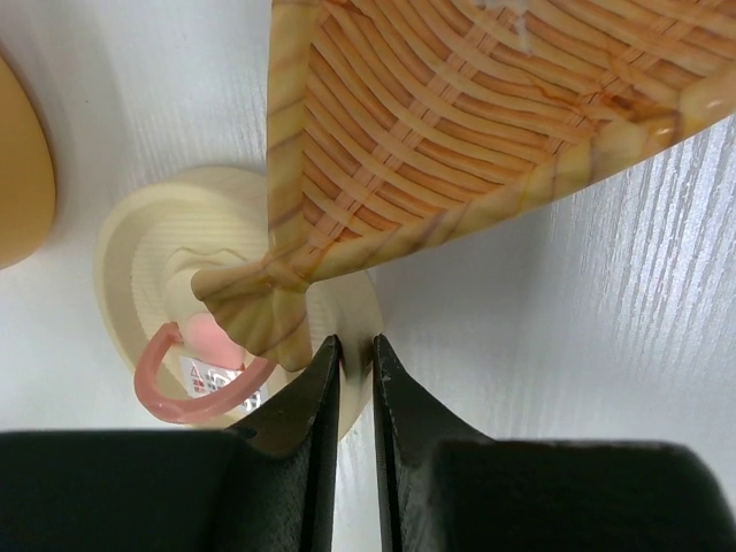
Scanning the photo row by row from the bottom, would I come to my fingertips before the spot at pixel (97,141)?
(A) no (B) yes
B
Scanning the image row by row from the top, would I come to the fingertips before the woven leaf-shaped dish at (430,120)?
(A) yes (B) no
B
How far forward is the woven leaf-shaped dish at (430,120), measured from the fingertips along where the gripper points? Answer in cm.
1.0 centimeters
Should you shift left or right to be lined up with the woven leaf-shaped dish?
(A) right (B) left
A
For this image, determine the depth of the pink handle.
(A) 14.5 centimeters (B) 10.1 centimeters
A
